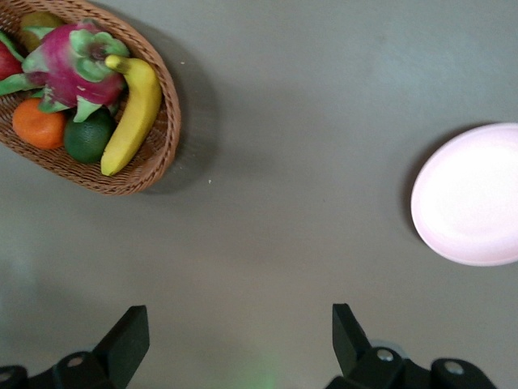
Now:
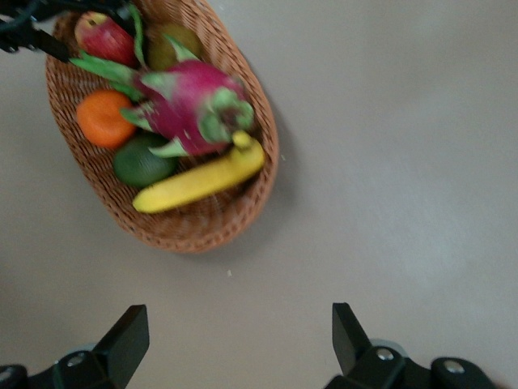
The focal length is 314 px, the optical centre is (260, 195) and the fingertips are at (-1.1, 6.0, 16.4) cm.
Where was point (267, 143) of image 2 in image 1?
[147, 55]
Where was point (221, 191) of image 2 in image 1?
[154, 121]
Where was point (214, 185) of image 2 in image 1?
[141, 119]
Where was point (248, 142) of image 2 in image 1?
[121, 60]
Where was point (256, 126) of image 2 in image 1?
[133, 49]
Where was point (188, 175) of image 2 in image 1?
[121, 124]
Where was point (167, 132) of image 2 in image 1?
[71, 98]
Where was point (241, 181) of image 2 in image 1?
[159, 103]
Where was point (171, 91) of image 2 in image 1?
[44, 62]
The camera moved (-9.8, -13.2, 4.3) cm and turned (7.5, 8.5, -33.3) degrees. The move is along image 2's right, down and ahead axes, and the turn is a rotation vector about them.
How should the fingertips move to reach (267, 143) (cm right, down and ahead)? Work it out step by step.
Same point in image 1: (147, 55)
Lens distortion: small
Corrected for the turn = (147, 55) rotated by (-7.5, -8.5, 33.3) degrees = (188, 44)
Disparity in y = 44 - 143 = -99 px
Pixels from centre = 44 - 195 = -151 px
Depth = (focal length × move down - pixels from centre × move ahead) / disparity = (314 × (-13.2) - (-151) × 4.3) / (-99) = (-4144.8 - (-649.3)) / (-99) = -3495.5 / (-99) = 35.3 cm
Right of the camera = (x - centre x) × depth / focal length = (267 - 260) × 35.3 / 314 = 0.8 cm
Down from the camera = (y - centre y) × depth / focal length = (143 - 195) × 35.3 / 314 = -5.8 cm
From the fingertips = (right, down, depth) - fingertips = (0.8, -5.8, 35.3) - (-1.1, 6.0, 16.4) = (1.9, -11.8, 18.9) cm
Is that point where the fingertips would close? no
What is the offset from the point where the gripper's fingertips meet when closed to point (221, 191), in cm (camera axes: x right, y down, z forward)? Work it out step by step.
Same point in image 1: (154, 121)
Lens distortion: small
Corrected for the turn = (154, 121) rotated by (-7.5, -8.5, 33.3) degrees = (155, 99)
Disparity in y = 99 - 191 = -92 px
Pixels from centre = 99 - 195 = -96 px
Depth = (focal length × move down - pixels from centre × move ahead) / disparity = (314 × (-13.2) - (-96) × 4.3) / (-92) = (-4144.8 - (-412.8)) / (-92) = -3732 / (-92) = 40.6 cm
Right of the camera = (x - centre x) × depth / focal length = (221 - 260) × 40.6 / 314 = -5.0 cm
Down from the camera = (y - centre y) × depth / focal length = (191 - 195) × 40.6 / 314 = -0.5 cm
From the fingertips = (right, down, depth) - fingertips = (-5.0, -0.5, 40.6) - (-1.1, 6.0, 16.4) = (-3.9, -6.5, 24.2) cm
Is that point where the fingertips would close? no
